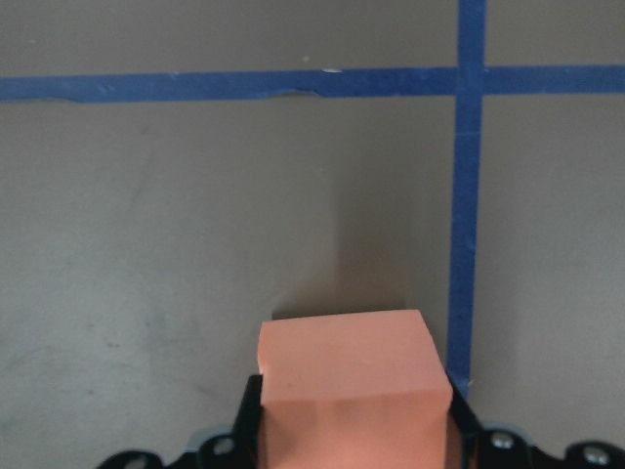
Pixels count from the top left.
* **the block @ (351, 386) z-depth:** 135 mm
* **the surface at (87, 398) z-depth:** 196 mm
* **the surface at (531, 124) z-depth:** 169 mm
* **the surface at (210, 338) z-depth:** 189 mm
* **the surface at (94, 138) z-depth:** 172 mm
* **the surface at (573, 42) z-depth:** 162 mm
